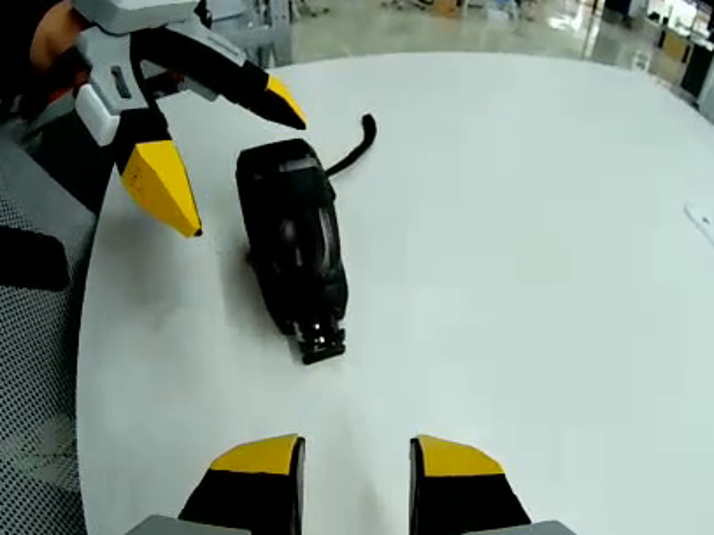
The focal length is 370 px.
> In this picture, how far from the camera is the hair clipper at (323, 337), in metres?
Approximately 0.196 meters
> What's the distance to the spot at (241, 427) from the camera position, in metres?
Approximately 0.174 meters
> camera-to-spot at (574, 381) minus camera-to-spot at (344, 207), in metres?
Approximately -0.089 meters
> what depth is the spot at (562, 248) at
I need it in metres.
Approximately 0.253 meters
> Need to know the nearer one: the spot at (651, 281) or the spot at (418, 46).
The spot at (651, 281)
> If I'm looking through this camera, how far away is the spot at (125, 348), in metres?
Approximately 0.198 meters
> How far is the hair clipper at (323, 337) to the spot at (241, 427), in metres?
Approximately 0.066 meters
